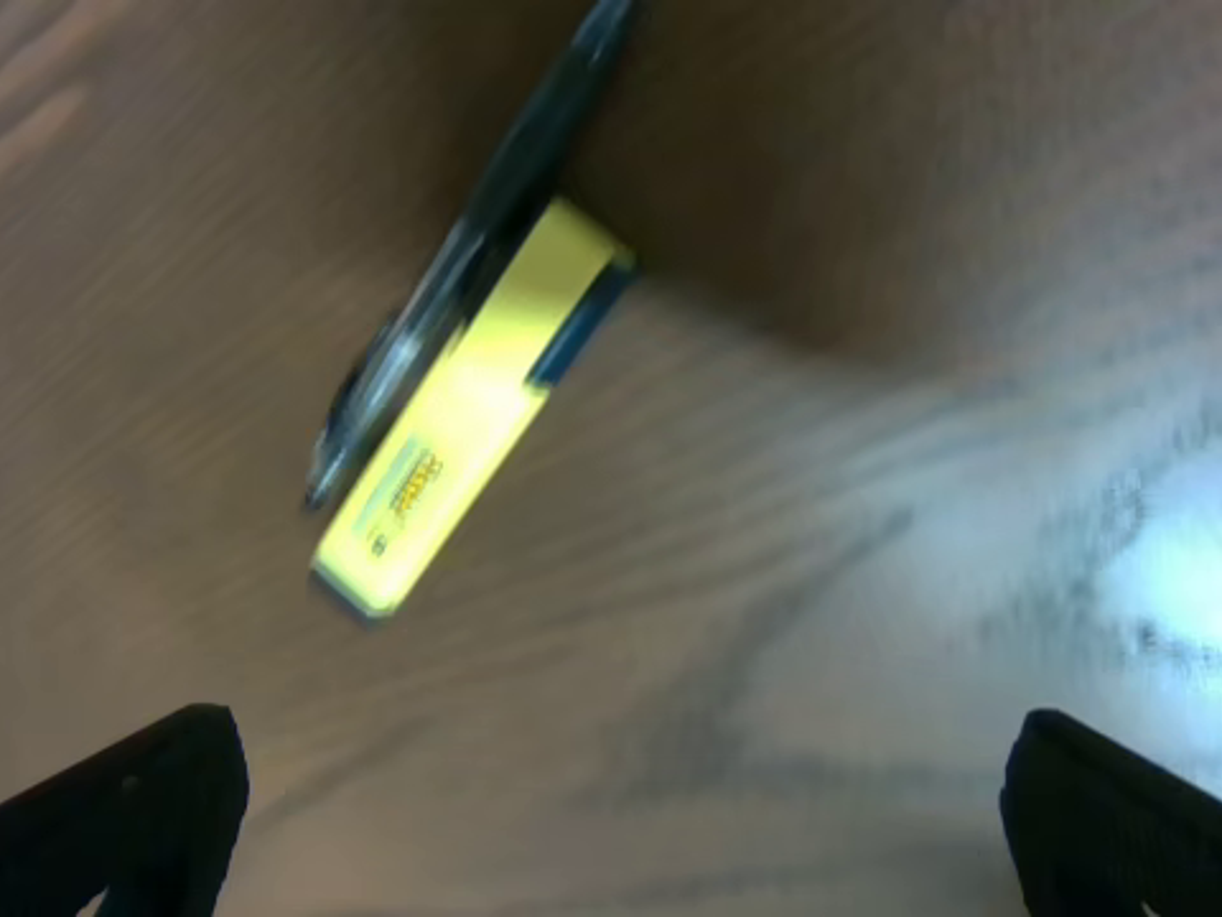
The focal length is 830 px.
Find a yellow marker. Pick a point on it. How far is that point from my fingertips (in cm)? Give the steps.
Where the fingertips would meet: pixel (609, 752), depth ≈ 9.5 cm
Yellow marker: pixel (500, 365), depth ≈ 17.3 cm
Forward = object depth − fingertip depth = 17.3 − 9.5 = 7.8 cm
Right of the fingertips ≈ -2.4 cm
Down from the fingertips ≈ -5.3 cm
Straight-line distance = √(forward² + right² + down²) = √(7.8² + (-2.4)² + (-5.3)²) = 9.7 cm
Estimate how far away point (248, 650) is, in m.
0.245
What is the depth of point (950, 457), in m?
0.165
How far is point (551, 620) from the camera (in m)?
0.207
